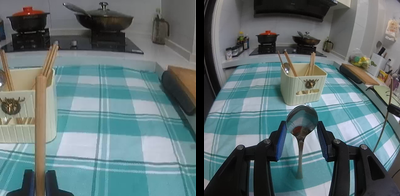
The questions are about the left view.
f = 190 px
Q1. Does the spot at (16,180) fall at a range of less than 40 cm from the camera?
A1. Yes

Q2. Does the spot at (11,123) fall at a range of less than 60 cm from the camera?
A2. Yes

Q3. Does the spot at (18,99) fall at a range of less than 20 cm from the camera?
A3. No

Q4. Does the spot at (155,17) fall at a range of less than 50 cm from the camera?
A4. No

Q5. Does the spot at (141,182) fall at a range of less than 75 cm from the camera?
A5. Yes

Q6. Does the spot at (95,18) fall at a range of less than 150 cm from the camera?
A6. Yes

